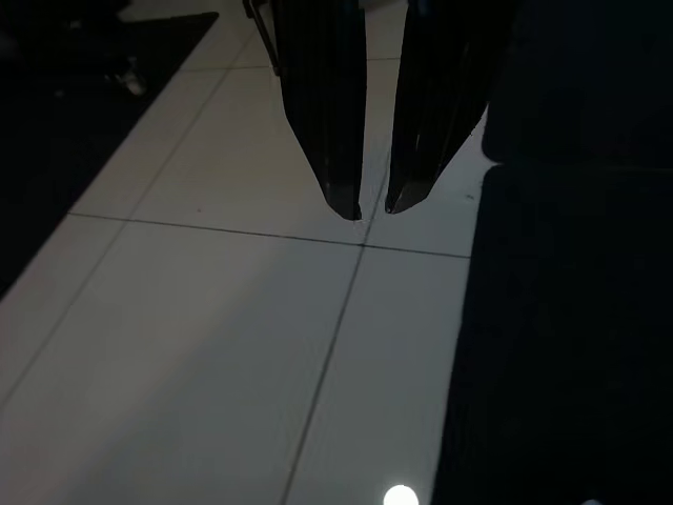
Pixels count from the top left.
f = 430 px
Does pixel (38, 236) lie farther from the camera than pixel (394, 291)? yes
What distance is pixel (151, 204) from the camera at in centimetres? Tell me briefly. Measured from the camera, pixel (151, 204) is 85.4 centimeters away.
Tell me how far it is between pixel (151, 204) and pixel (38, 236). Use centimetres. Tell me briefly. The distance separating pixel (151, 204) and pixel (38, 236) is roughly 24.4 centimeters.
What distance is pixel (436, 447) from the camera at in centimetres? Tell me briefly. Pixel (436, 447) appears at a camera distance of 45.1 centimeters.
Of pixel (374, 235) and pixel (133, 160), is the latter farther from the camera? yes
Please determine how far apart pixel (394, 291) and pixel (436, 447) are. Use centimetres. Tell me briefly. Between pixel (394, 291) and pixel (436, 447), the distance is 20.5 centimeters.
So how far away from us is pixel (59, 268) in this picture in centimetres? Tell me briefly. Pixel (59, 268) lies at roughly 81.4 centimeters from the camera.
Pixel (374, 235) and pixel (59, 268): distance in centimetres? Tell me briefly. Pixel (59, 268) lies at a distance from pixel (374, 235) of about 61.1 centimeters.
